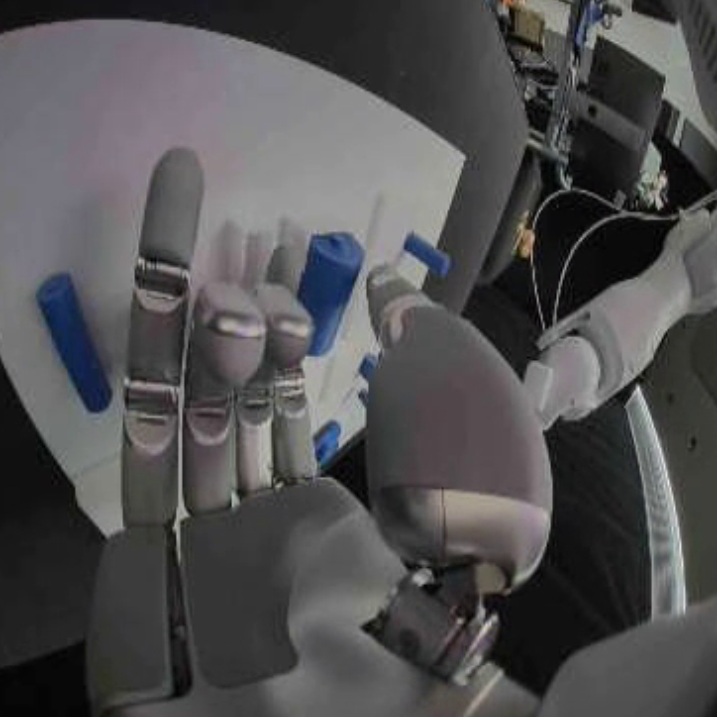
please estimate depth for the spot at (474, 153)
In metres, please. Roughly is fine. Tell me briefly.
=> The estimated depth of the spot at (474, 153) from the camera is 0.28 m.
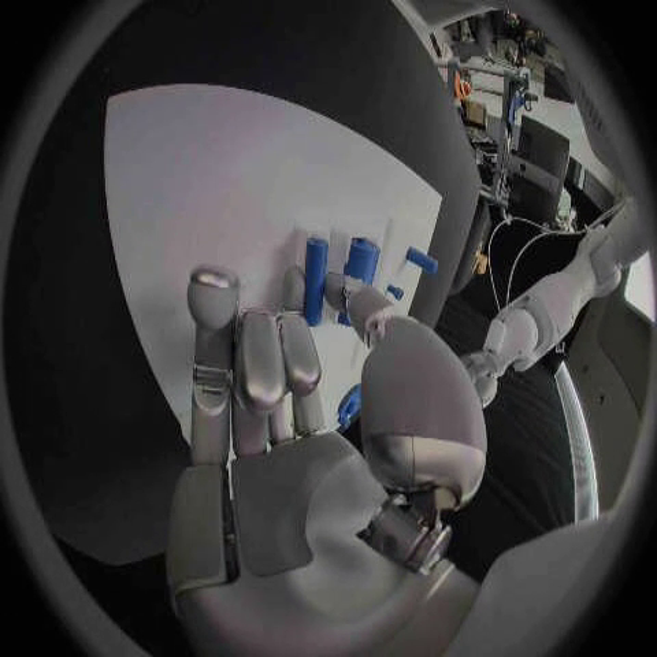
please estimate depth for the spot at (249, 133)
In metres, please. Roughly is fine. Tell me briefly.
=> The estimated depth of the spot at (249, 133) from the camera is 0.07 m.
